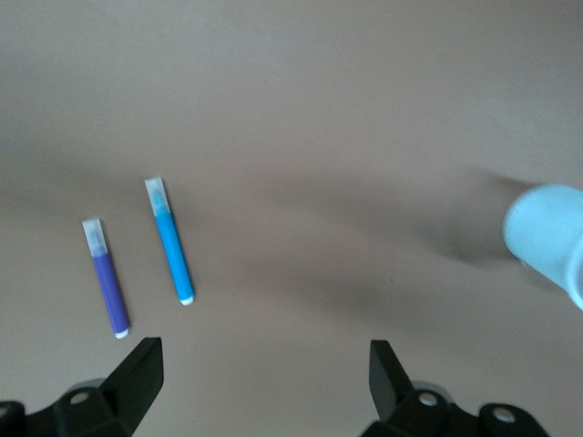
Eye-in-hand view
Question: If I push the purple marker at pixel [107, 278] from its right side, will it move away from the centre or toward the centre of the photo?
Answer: away from the centre

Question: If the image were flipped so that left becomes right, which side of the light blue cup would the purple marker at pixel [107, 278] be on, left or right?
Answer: right

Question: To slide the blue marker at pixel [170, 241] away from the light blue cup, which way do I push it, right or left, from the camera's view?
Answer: left

